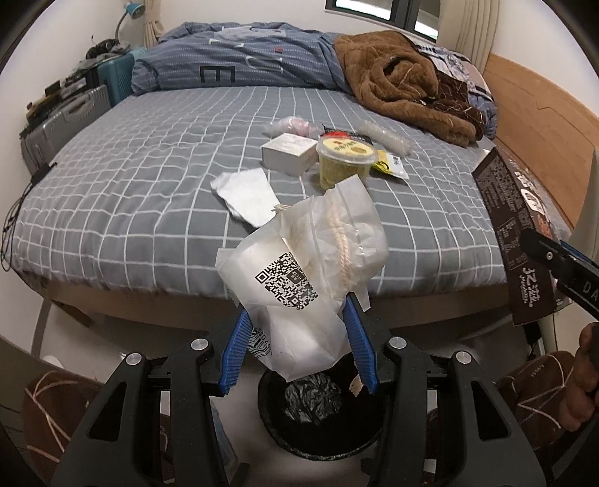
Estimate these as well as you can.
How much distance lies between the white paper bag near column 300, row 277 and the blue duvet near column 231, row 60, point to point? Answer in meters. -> 0.996
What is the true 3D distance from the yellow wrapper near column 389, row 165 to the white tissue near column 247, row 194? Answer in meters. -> 0.276
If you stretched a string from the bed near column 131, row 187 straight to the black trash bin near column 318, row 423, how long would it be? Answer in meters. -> 0.702
